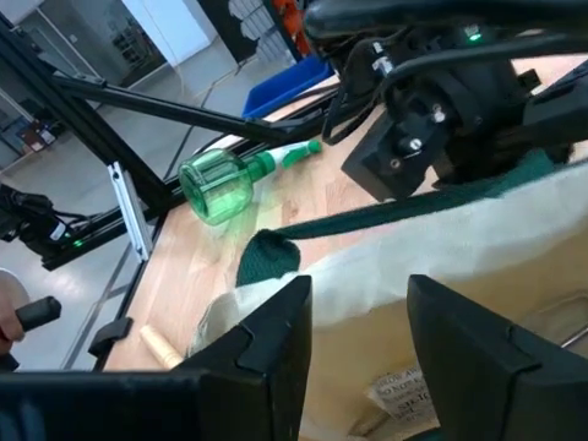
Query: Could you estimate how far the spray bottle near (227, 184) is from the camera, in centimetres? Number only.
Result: 48
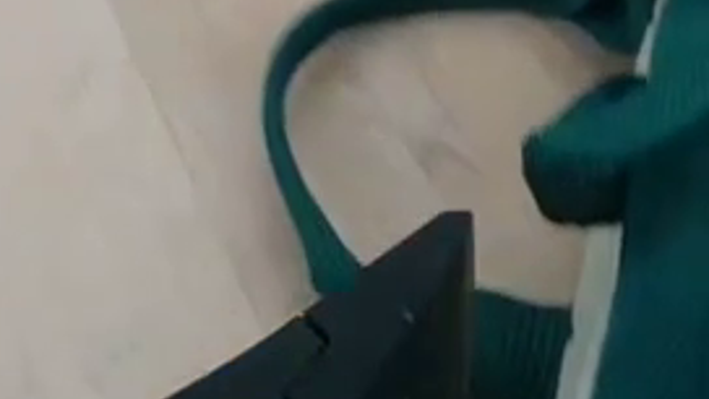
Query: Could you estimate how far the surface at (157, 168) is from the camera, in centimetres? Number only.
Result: 20
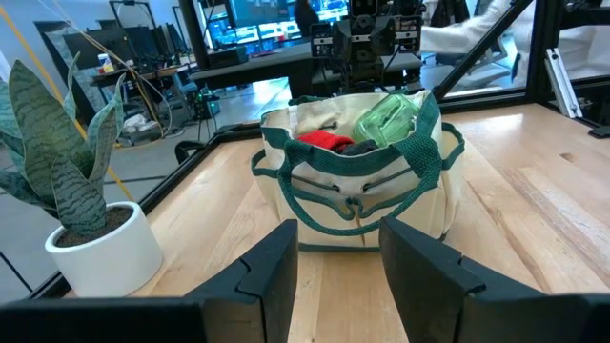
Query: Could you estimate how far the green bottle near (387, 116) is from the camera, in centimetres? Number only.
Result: 30
